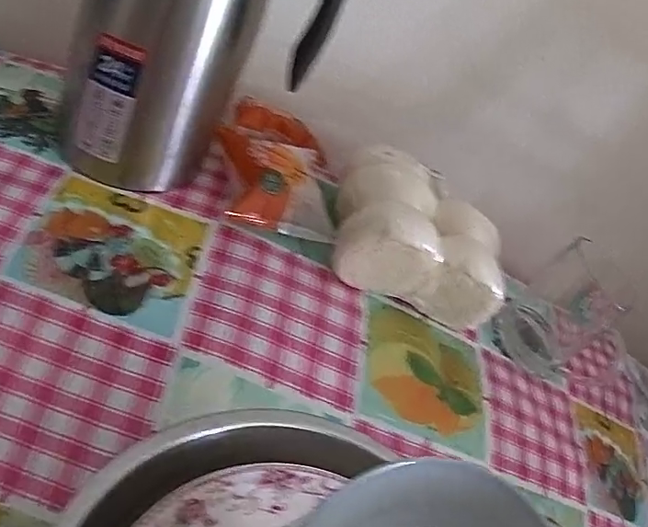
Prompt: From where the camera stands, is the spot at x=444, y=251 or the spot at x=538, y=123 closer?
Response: The spot at x=444, y=251 is closer to the camera.

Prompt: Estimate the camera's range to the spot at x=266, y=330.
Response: Roughly 37.0 cm.

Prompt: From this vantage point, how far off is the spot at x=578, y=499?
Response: It's 41.9 cm away.

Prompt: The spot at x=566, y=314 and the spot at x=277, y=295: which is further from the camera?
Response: I'd go with the spot at x=566, y=314.

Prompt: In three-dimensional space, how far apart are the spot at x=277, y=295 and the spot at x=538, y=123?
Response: roughly 33.2 cm

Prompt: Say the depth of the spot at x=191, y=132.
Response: It's roughly 39.9 cm from the lens.

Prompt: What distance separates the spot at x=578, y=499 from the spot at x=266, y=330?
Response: About 30.5 cm.

